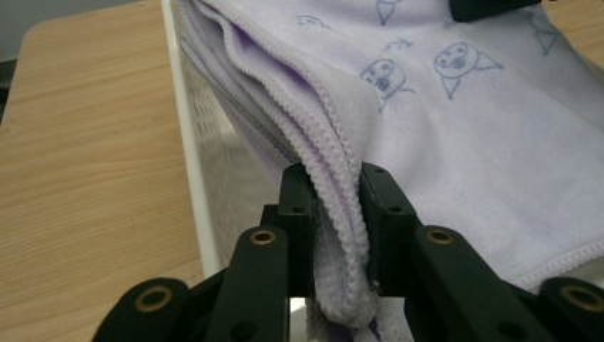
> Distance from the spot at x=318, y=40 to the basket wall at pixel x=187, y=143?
Roughly 7.9 cm.
